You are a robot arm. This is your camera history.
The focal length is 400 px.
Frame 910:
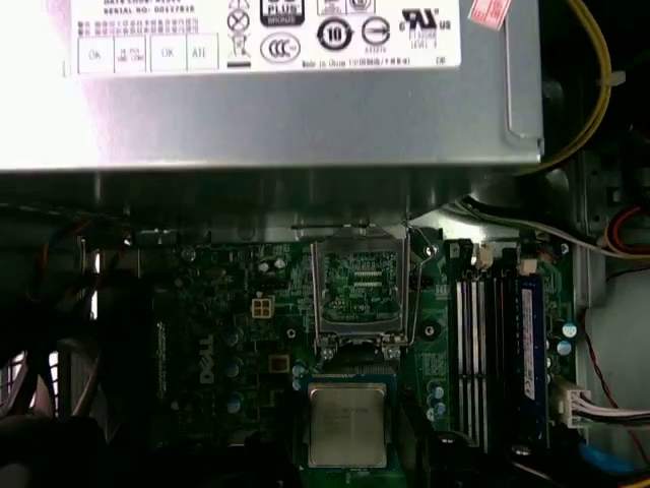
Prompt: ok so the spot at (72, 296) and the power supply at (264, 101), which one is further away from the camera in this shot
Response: The spot at (72, 296) is the farther one.

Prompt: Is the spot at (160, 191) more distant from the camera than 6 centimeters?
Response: yes

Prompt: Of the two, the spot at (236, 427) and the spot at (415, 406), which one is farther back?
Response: Probably the spot at (236, 427).

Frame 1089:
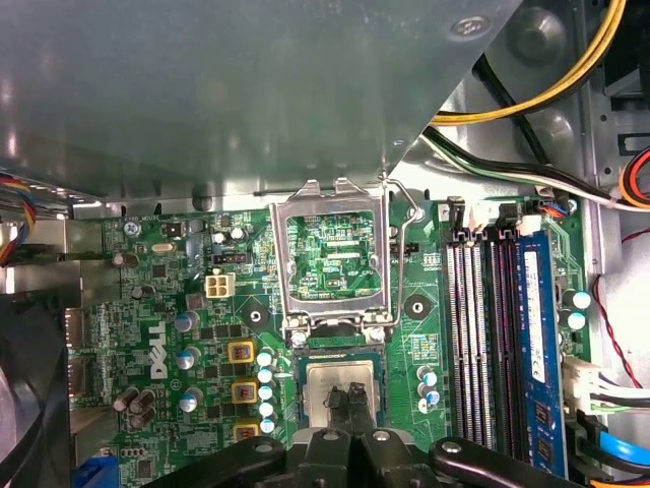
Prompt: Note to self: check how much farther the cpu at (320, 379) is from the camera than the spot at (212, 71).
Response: 10.8 centimeters more distance.

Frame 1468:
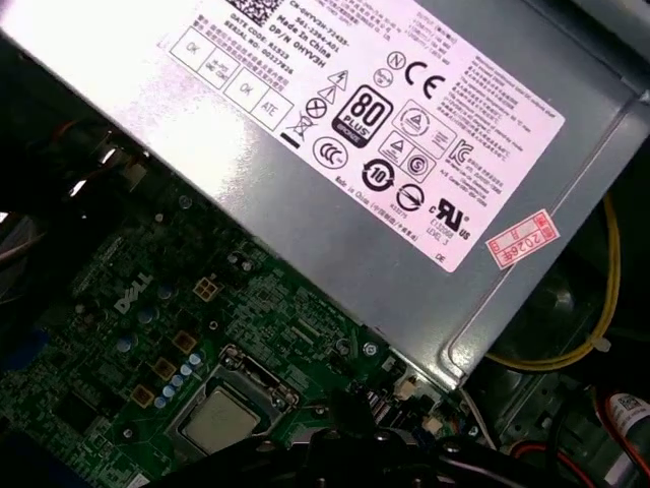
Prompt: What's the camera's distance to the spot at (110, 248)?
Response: About 22.5 centimeters.

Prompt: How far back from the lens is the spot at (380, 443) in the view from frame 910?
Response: 15.4 centimeters.

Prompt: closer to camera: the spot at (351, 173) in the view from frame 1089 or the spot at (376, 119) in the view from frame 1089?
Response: Closer: the spot at (376, 119) in the view from frame 1089

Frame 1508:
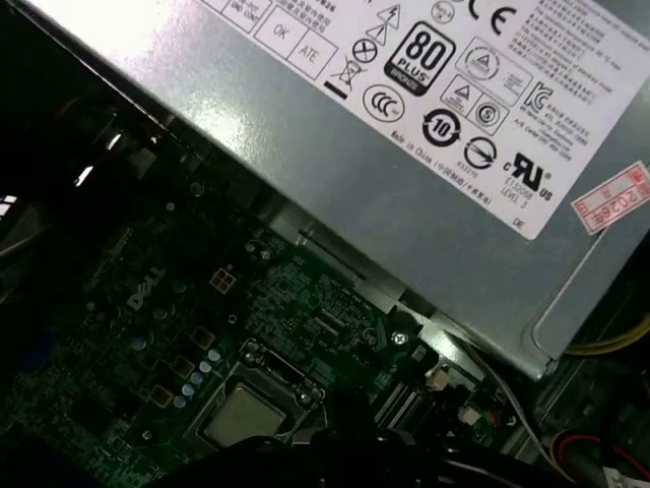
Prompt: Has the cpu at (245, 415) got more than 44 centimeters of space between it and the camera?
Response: no

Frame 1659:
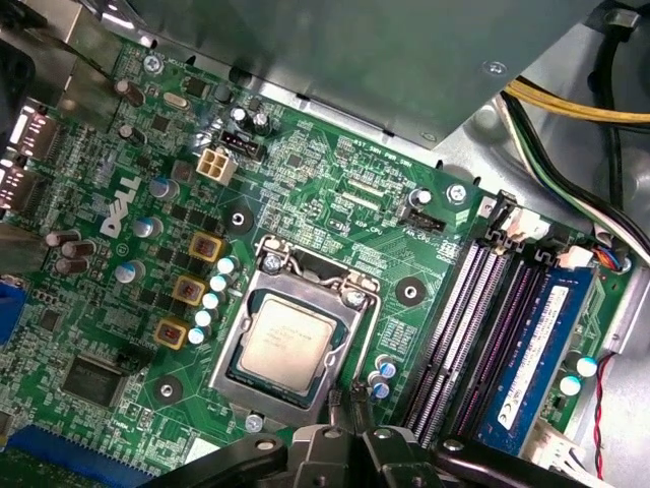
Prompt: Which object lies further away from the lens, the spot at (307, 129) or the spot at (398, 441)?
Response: The spot at (307, 129) is deeper.

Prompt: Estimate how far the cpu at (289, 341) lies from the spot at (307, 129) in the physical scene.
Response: Looks like 8.5 centimeters.

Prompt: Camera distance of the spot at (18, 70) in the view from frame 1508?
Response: Depth: 12.3 centimeters.

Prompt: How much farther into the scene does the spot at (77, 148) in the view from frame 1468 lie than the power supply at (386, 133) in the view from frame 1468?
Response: Just about 9.2 centimeters.

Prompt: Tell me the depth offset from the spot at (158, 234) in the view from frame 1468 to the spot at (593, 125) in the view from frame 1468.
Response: Something like -13.8 centimeters.

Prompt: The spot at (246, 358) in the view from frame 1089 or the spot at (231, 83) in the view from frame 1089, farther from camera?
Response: The spot at (246, 358) in the view from frame 1089 is farther.

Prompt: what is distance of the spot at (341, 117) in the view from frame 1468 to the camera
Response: Depth: 8.6 centimeters.

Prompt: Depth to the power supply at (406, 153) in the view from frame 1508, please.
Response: It's about 7.2 centimeters away.

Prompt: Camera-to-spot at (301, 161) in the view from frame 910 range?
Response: The depth is 7.9 centimeters.

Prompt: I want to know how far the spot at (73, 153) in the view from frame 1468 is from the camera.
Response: It's roughly 17.8 centimeters from the lens.

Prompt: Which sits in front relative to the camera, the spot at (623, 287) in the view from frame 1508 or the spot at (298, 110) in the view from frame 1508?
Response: the spot at (298, 110) in the view from frame 1508

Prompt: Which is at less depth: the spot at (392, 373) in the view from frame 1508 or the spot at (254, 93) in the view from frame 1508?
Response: The spot at (254, 93) in the view from frame 1508 is nearer.

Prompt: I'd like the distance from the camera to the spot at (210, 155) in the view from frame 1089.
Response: Its depth is about 12.4 centimeters.

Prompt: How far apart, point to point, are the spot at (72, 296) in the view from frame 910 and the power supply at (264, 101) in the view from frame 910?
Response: About 13.5 centimeters.

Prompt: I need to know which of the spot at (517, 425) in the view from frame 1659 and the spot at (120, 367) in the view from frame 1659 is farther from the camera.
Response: It's the spot at (120, 367) in the view from frame 1659.

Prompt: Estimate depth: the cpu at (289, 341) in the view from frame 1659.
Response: Maybe 15.7 centimeters.

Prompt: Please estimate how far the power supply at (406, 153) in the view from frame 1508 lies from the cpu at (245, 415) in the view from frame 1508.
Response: roughly 17.7 centimeters

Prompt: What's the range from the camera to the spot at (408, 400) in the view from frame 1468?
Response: The camera is 21.4 centimeters from the spot at (408, 400) in the view from frame 1468.

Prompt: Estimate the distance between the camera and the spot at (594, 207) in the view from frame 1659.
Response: About 15.9 centimeters from the camera.

